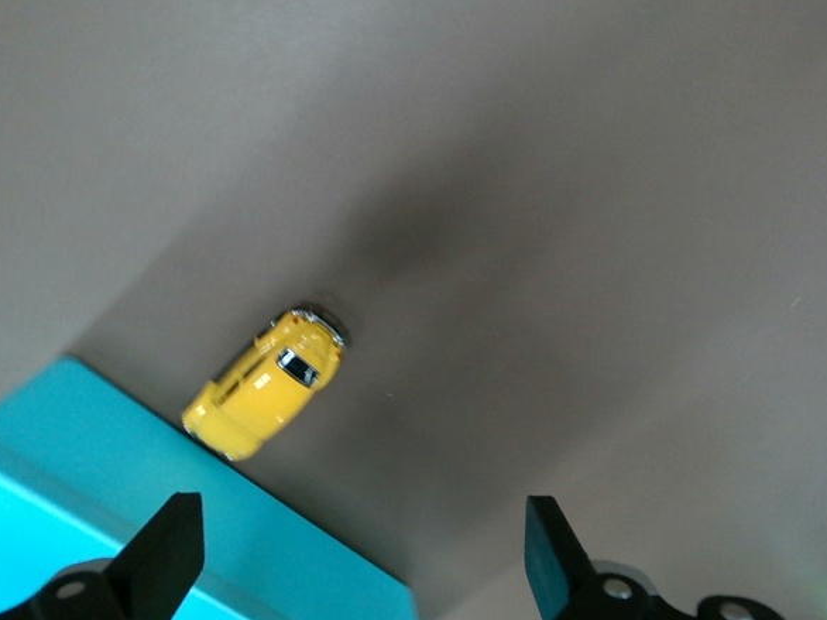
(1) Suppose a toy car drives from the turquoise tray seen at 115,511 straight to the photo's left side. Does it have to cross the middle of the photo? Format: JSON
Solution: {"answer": "no"}
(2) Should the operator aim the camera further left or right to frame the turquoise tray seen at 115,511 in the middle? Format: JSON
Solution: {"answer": "left"}
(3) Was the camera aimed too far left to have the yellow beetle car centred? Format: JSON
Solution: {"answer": "no"}
